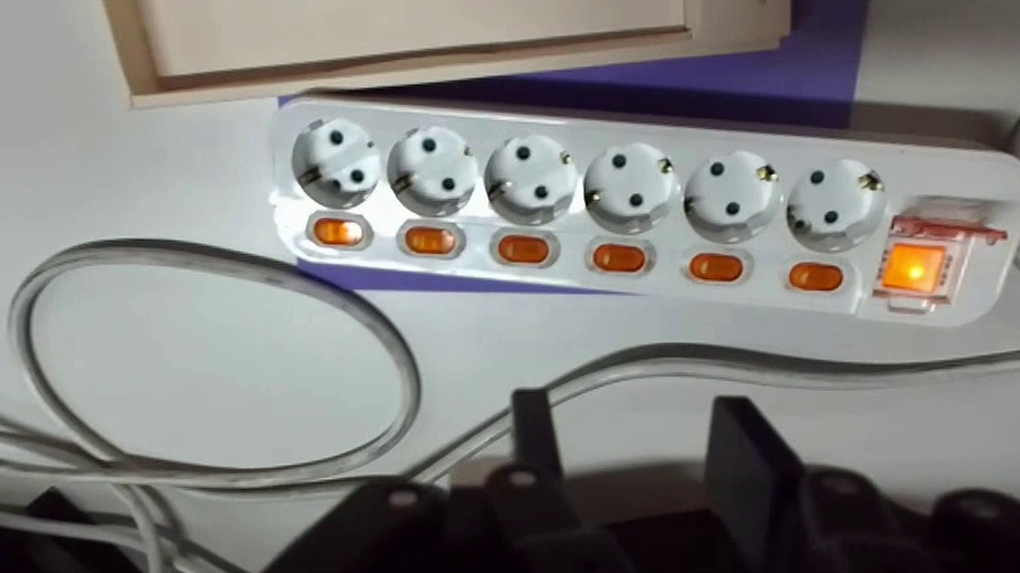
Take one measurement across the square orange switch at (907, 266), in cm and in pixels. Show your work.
Actual span ≈ 2.3 cm
Endpoints: (886, 263), (942, 271)
Span in the image = √((942 - 886)² + (271 - 263)²) = 57 px
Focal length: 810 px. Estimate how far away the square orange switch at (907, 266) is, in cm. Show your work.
Distance = focal length × actual span / span in the image = 810 × 2.3 / 57 = 32.7 cm
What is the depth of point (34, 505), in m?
0.498
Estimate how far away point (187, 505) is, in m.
0.485
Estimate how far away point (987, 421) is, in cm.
41.0
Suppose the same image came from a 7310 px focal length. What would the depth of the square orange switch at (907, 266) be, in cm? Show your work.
Distance = focal length × actual span / span in the image = 7310 × 2.3 / 57 = 295.0 cm
